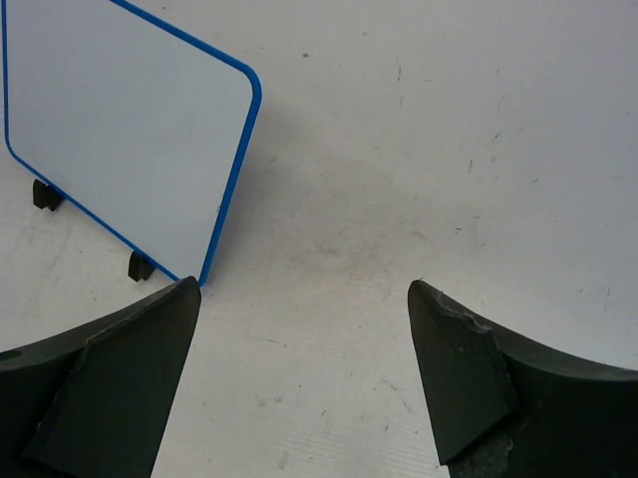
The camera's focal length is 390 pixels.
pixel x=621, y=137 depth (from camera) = 387 millimeters
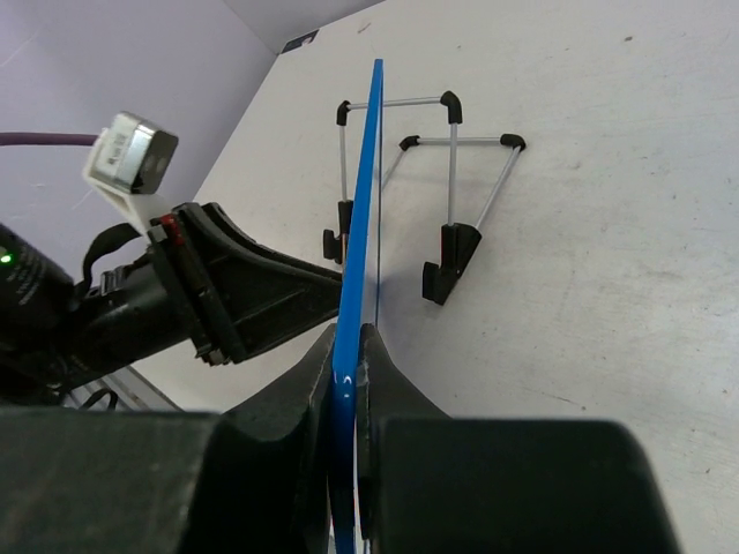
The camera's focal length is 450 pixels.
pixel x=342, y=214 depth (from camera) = 476 millimeters
